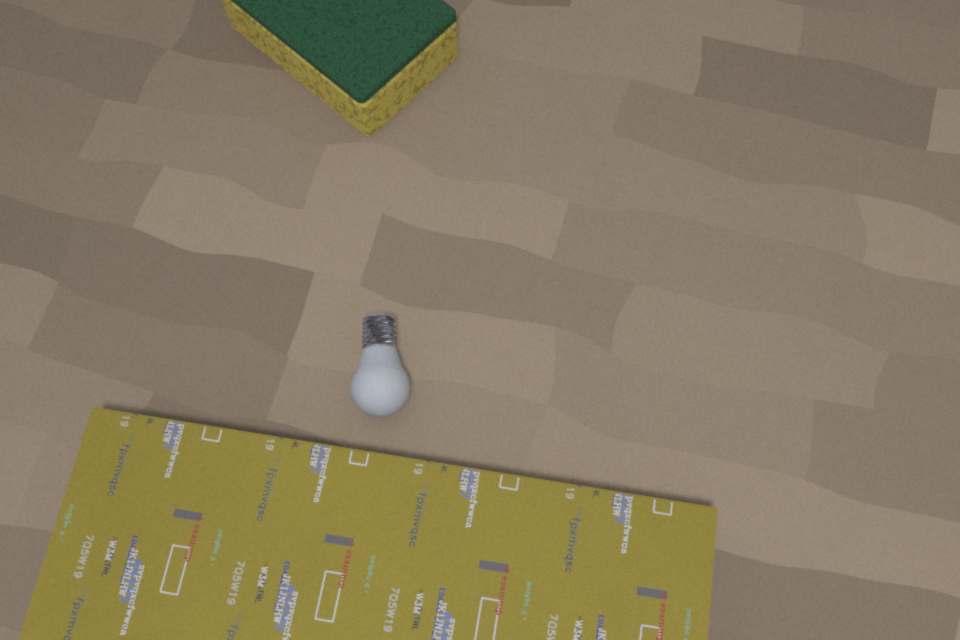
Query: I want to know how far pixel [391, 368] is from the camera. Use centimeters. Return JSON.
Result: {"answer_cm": 38.8}
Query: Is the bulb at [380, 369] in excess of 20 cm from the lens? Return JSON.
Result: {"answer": true}
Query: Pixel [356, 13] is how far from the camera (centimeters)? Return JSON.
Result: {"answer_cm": 43.6}
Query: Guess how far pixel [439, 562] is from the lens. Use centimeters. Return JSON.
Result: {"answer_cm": 35.6}
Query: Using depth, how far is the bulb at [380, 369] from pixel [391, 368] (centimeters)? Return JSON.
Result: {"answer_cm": 0.4}
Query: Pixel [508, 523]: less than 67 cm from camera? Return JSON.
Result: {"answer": true}
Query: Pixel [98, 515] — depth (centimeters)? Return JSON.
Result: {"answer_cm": 36.4}
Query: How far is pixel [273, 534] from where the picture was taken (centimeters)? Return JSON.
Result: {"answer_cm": 36.1}
